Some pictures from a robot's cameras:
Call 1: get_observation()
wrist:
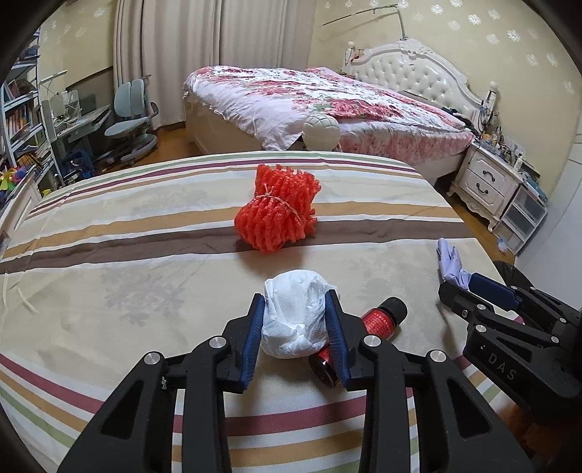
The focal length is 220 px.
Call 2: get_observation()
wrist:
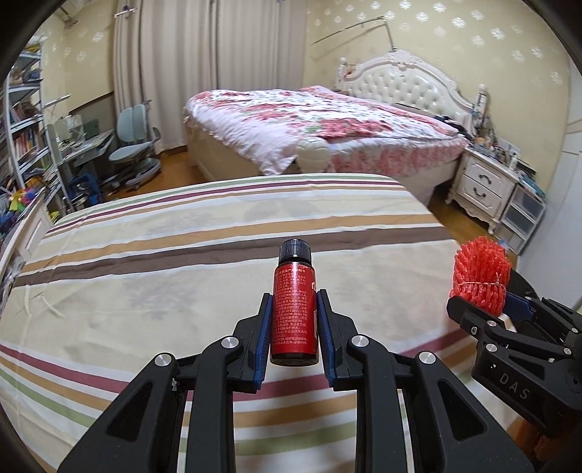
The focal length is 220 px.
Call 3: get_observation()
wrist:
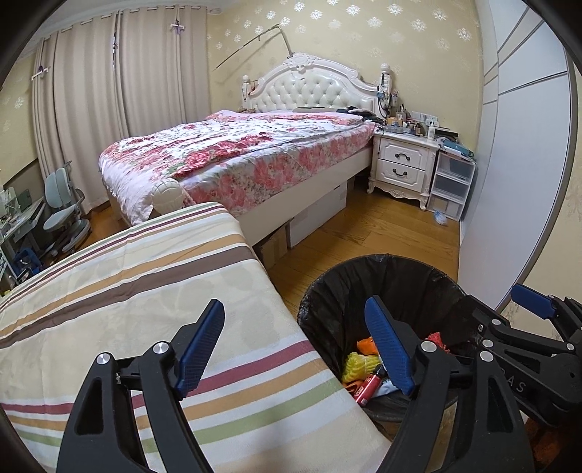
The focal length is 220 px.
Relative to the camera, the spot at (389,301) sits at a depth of 354 mm.
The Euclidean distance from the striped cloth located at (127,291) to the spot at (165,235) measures 119 mm.
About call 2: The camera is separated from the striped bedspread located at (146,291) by 184 mm.
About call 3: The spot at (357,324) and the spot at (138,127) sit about 2981 mm from each other.
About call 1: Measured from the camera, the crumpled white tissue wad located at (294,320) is 108 mm away.
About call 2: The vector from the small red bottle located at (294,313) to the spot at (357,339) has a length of 34 mm.
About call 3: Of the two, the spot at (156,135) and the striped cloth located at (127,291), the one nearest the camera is the striped cloth located at (127,291).
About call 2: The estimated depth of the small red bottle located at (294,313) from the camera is 100 mm.
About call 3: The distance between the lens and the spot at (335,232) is 1390 mm.
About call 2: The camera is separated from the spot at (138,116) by 1504 mm.
